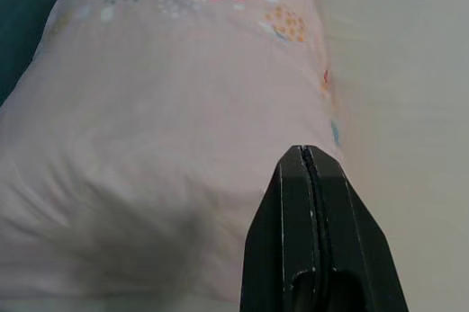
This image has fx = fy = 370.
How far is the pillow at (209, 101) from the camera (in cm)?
35.9
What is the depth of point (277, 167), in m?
0.094
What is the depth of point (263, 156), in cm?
28.8
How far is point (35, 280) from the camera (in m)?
0.350
